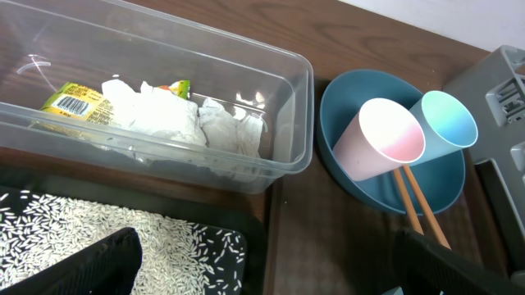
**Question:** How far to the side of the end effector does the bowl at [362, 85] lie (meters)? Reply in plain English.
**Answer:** From here, 0.138 m right.

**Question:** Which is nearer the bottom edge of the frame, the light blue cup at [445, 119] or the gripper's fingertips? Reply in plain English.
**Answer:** The gripper's fingertips are closer to the bottom edge than the light blue cup at [445, 119].

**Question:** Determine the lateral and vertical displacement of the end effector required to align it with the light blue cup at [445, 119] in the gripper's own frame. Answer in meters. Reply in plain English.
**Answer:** Move 0.228 m right and 0.042 m down.

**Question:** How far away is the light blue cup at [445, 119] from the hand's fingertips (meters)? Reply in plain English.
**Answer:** 0.337 m away.

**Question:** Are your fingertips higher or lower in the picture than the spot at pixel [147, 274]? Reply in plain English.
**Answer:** The fingertips are higher in the picture.

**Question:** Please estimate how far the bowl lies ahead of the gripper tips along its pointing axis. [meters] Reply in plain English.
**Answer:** Estimated 0.307 m.

